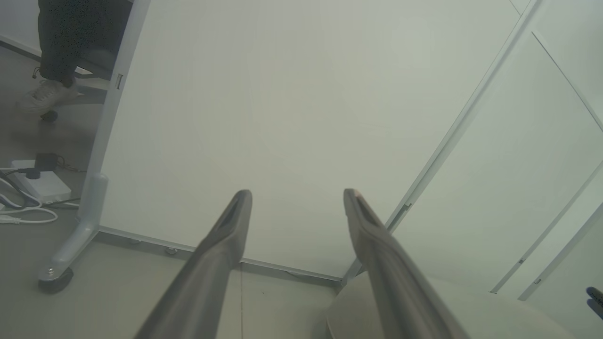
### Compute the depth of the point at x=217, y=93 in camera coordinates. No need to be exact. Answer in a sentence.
Looking through the camera, the point at x=217, y=93 is about 59 centimeters away.

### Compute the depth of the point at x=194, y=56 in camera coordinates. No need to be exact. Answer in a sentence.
Looking through the camera, the point at x=194, y=56 is about 54 centimeters away.

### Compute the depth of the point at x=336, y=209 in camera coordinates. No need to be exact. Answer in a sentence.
Looking through the camera, the point at x=336, y=209 is about 84 centimeters away.

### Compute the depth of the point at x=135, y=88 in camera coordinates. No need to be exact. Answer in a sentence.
Looking through the camera, the point at x=135, y=88 is about 54 centimeters away.

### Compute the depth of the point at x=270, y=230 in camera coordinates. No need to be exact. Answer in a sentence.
Looking through the camera, the point at x=270, y=230 is about 80 centimeters away.

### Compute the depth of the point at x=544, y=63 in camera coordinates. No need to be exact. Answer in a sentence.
Looking through the camera, the point at x=544, y=63 is about 78 centimeters away.

